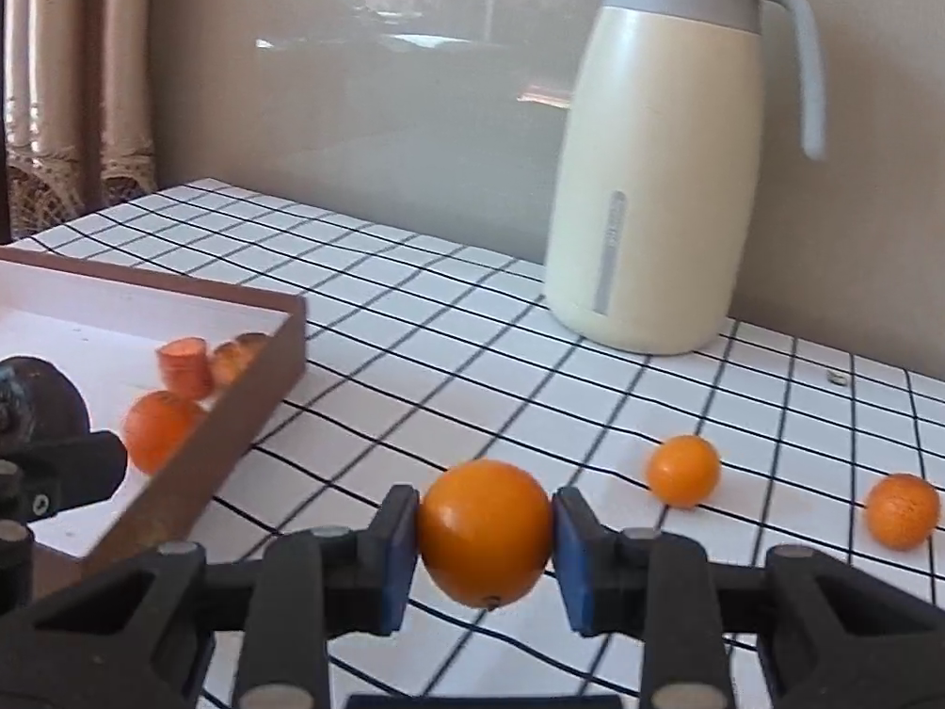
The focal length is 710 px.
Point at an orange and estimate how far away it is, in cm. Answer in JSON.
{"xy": [484, 520], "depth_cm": 12.9}
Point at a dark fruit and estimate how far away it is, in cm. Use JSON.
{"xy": [24, 401], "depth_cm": 15.2}
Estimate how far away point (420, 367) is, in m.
0.42
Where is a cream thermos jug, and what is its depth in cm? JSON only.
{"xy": [656, 180], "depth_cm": 40.2}
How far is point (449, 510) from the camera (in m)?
0.13
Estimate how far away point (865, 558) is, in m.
0.29
